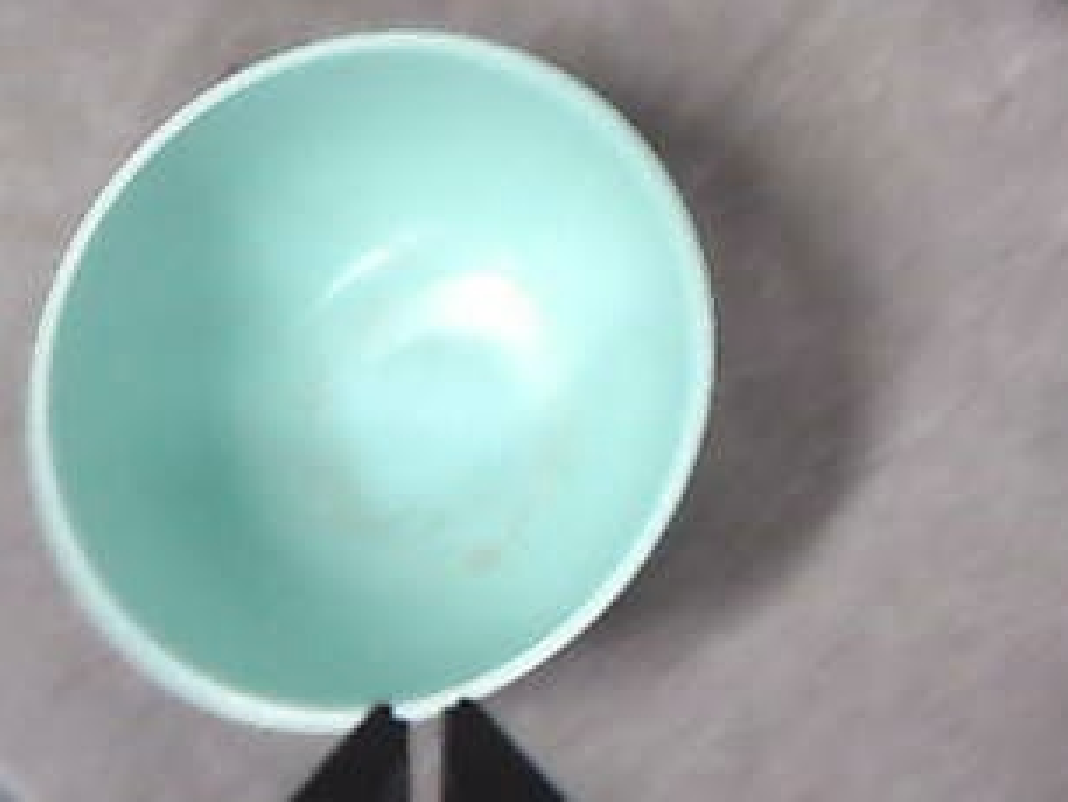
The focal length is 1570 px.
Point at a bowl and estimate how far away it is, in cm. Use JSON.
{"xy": [376, 348], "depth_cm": 32.2}
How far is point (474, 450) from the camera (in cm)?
31.2
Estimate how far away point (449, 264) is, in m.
0.319
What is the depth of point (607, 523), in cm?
28.1
